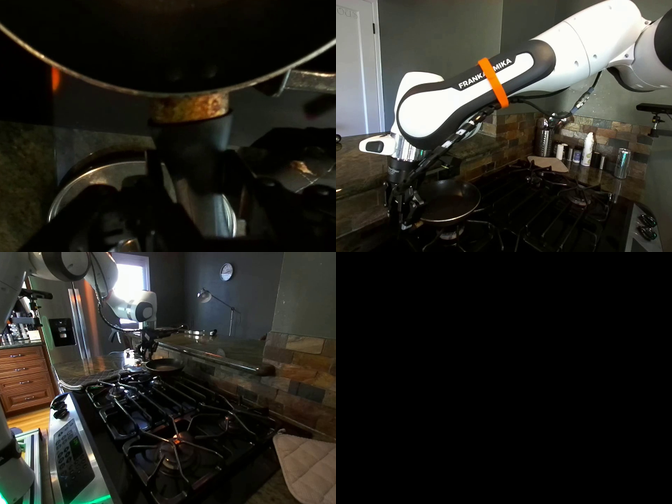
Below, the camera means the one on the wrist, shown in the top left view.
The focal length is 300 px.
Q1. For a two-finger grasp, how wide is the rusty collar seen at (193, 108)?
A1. 1.1cm

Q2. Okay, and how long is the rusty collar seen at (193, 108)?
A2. 3.6cm

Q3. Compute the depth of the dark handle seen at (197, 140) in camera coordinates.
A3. 14.4cm

